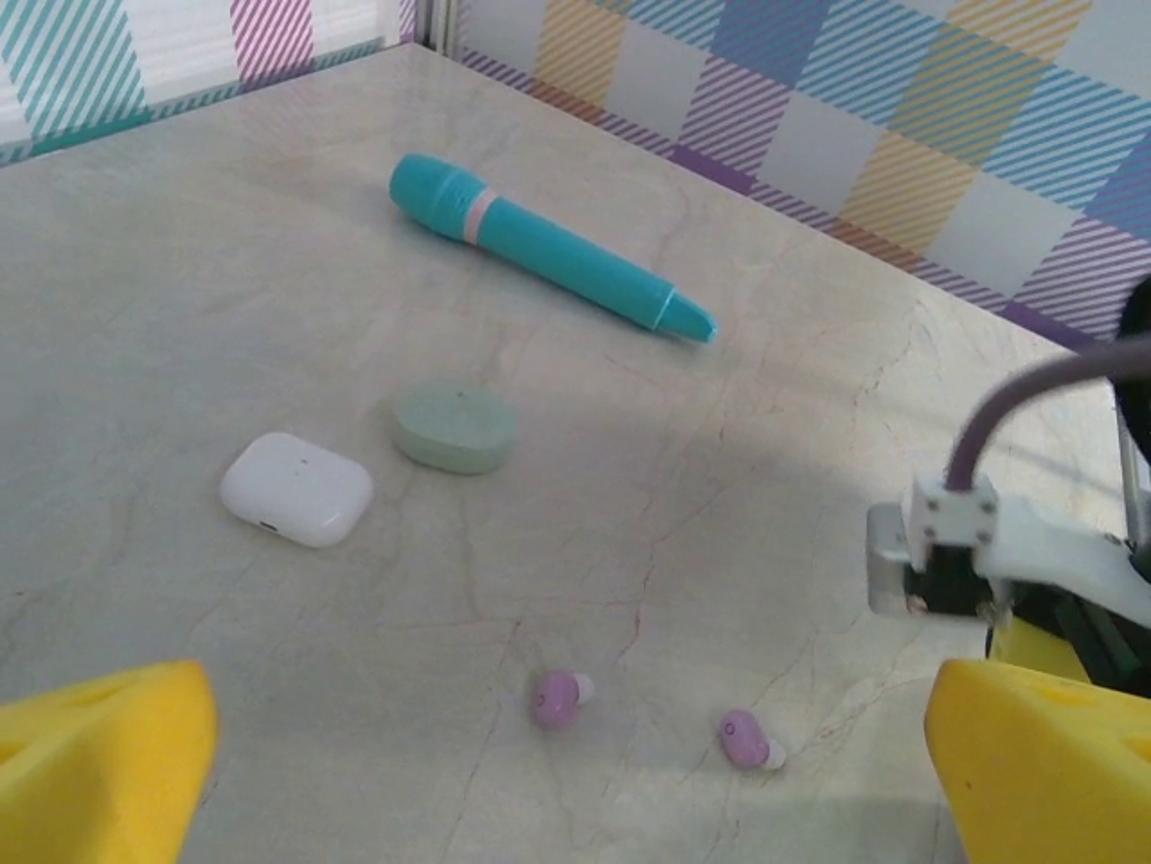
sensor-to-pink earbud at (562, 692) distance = 11 inches
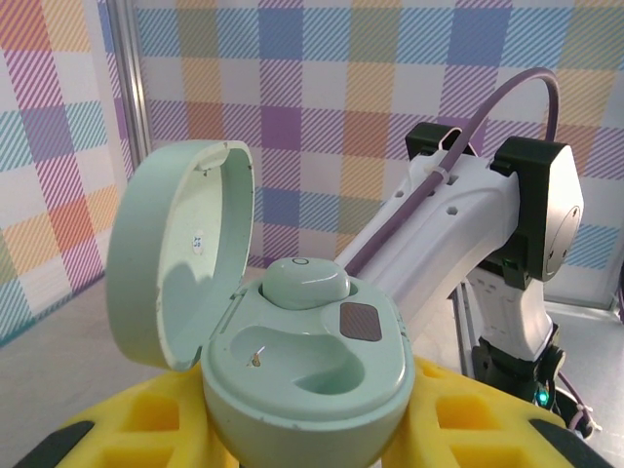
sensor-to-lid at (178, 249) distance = 3 inches
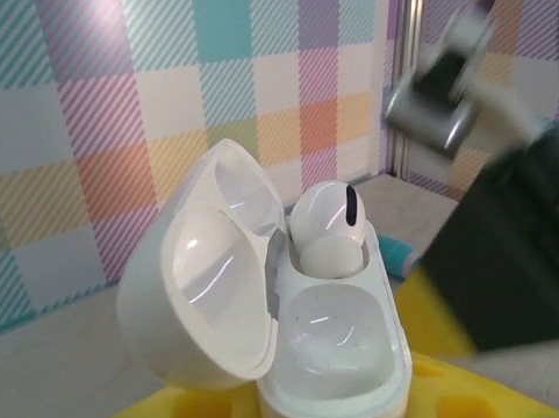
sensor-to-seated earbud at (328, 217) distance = 3 inches
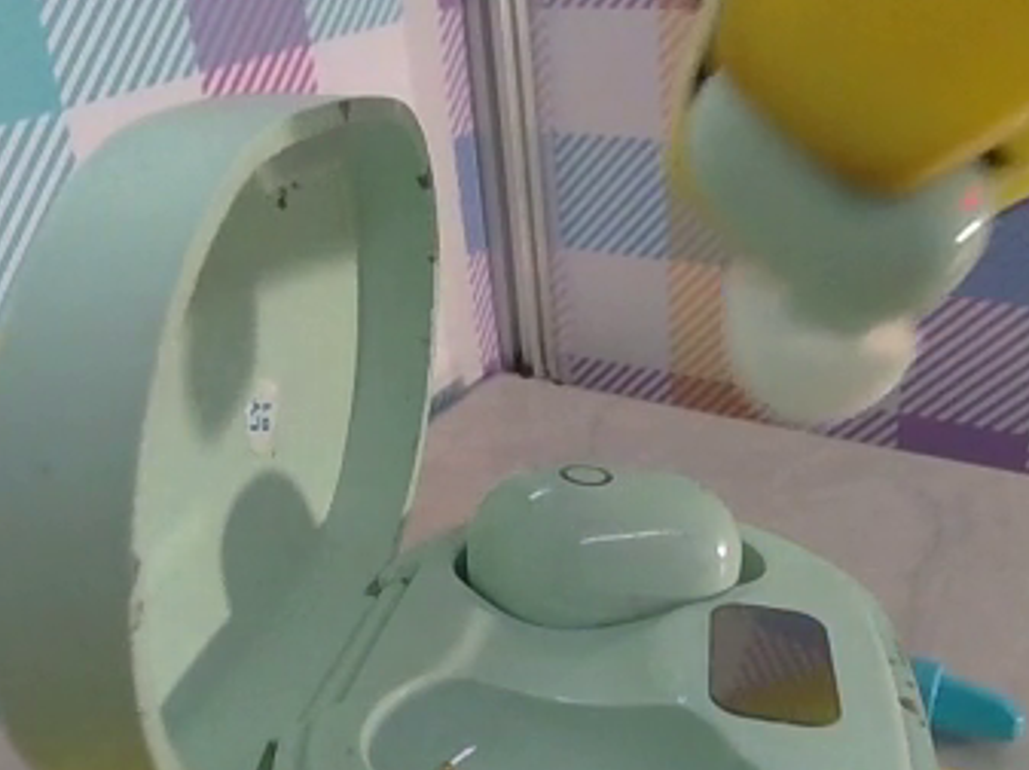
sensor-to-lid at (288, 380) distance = 3 inches
